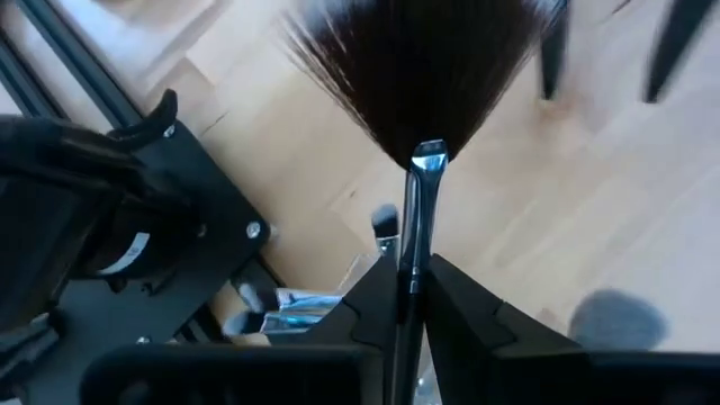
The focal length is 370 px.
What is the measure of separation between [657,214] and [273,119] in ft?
0.832

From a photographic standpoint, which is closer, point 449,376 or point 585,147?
point 449,376

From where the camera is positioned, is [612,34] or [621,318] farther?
[612,34]

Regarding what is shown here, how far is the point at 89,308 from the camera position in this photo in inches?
9.70

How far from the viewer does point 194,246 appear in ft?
0.791

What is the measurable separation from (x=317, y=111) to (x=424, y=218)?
0.194 metres

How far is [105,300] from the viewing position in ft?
0.804

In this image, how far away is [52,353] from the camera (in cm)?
24.4

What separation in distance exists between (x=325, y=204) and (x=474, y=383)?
19.6 cm

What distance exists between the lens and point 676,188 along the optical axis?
20.5cm

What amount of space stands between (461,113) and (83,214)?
0.146 meters

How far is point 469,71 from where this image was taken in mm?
88

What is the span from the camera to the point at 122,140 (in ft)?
0.838

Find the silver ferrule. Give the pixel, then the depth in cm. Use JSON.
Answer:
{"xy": [420, 225], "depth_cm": 9.3}

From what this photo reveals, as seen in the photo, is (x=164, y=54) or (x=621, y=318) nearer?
(x=621, y=318)

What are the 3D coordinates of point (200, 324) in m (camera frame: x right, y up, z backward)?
(-0.106, -0.077, -0.235)

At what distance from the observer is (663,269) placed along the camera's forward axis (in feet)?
0.654

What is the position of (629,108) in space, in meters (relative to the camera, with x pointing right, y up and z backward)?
(0.161, 0.060, -0.219)
